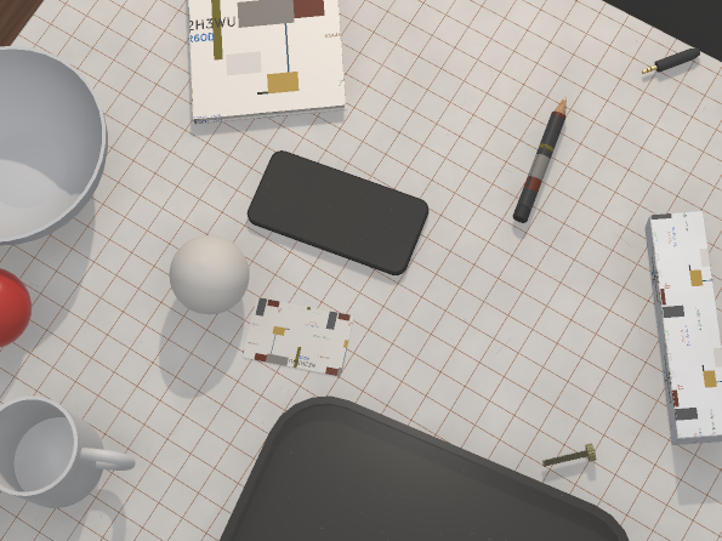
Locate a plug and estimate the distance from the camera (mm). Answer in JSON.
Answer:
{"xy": [674, 61], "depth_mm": 1208}

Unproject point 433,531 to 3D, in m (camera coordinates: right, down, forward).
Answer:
(0.059, 0.212, 1.116)

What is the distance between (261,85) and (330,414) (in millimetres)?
303

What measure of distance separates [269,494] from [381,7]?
0.45 metres

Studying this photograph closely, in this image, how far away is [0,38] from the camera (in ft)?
5.00

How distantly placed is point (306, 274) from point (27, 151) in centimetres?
27.8

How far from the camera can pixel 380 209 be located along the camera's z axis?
46.92 inches

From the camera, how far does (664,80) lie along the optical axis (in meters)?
1.21

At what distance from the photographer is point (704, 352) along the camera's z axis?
1.11 m

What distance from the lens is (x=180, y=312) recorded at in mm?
1188

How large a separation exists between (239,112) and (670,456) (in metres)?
0.48

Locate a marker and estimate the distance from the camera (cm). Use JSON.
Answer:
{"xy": [540, 163], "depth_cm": 118.7}

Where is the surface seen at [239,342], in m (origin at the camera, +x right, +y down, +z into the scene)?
(-0.103, 0.062, 1.176)

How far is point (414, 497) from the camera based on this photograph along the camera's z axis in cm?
112.5

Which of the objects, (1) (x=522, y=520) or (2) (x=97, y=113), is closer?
(1) (x=522, y=520)

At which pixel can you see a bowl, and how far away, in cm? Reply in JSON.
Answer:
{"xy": [4, 146], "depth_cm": 124.0}

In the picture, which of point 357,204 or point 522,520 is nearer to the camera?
point 522,520

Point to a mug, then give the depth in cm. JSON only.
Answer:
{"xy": [43, 453], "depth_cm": 115.8}

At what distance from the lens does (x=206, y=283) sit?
44.39 inches

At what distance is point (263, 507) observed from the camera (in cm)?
113.2
